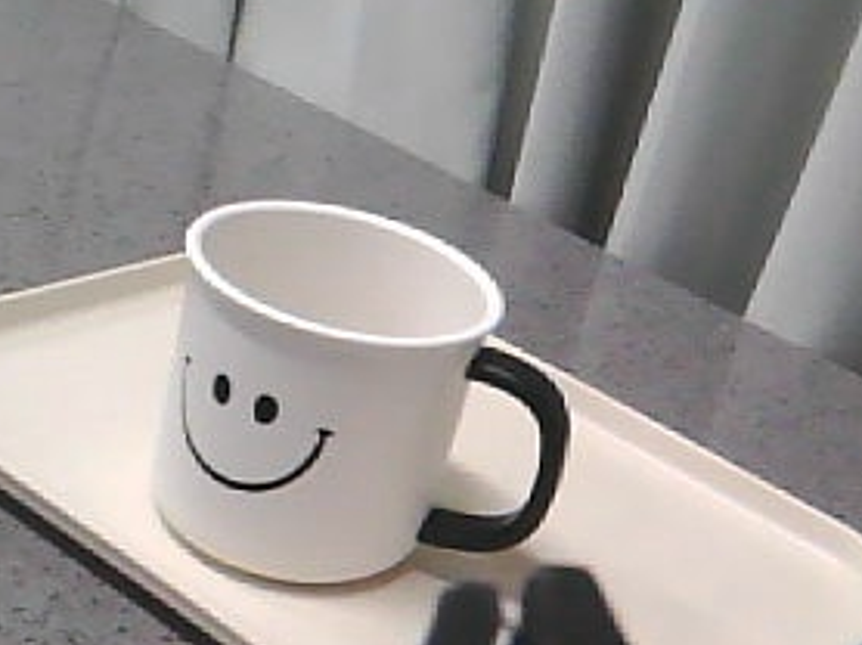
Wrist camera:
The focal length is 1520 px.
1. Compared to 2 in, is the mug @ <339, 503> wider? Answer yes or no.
yes
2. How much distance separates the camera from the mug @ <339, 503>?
16.9 in, roughly.
